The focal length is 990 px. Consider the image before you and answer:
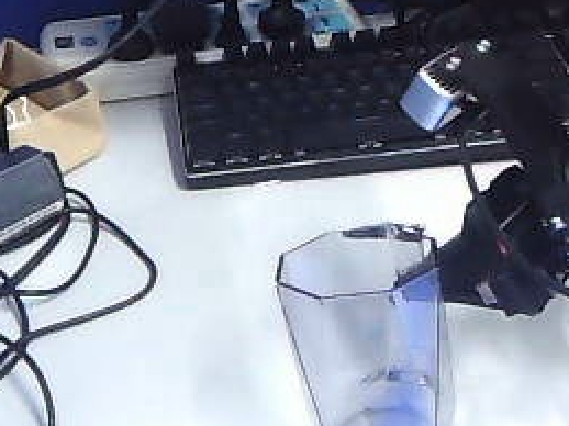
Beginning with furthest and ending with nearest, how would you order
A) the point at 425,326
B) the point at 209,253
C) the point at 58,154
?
the point at 58,154 > the point at 209,253 > the point at 425,326

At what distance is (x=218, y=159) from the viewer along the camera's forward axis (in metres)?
0.706

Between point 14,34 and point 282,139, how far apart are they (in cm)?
30.4

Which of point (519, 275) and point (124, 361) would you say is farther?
point (124, 361)

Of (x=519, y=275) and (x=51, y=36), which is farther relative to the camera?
(x=51, y=36)

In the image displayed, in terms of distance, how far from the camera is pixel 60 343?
593 millimetres

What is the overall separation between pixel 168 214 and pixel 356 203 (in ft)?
0.433

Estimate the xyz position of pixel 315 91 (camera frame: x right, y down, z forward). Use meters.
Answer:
(0.023, -0.091, 0.746)

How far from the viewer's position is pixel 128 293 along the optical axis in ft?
2.058

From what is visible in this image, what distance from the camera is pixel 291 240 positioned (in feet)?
2.201

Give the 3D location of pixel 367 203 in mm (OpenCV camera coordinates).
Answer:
(58, -7, 704)

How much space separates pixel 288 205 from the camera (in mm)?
701

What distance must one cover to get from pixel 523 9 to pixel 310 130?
0.223 metres

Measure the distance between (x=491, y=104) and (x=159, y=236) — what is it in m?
0.270

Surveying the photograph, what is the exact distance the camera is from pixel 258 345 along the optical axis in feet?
1.950

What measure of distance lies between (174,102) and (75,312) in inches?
9.87

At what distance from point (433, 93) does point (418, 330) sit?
0.116m

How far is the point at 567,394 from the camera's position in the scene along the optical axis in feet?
1.862

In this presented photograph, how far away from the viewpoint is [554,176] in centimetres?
47.3

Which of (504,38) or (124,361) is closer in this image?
(124,361)

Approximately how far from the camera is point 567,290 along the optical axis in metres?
0.488

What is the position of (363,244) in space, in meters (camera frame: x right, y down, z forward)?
(0.038, 0.015, 0.491)

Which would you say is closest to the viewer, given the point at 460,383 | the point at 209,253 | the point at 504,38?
the point at 460,383
